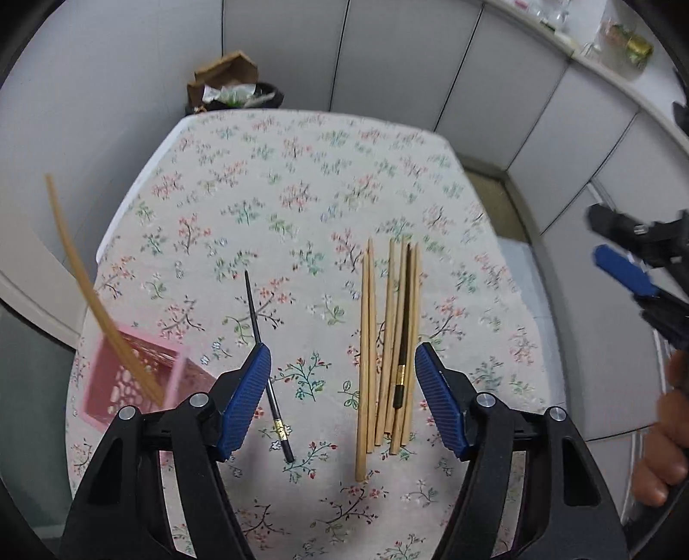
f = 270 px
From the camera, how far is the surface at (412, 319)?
Approx. 0.277 metres

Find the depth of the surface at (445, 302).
Approx. 0.301 metres

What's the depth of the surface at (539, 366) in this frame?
Approx. 0.269 metres

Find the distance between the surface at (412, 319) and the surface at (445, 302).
Approx. 0.055 metres

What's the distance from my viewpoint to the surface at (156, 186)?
Approx. 0.306 metres

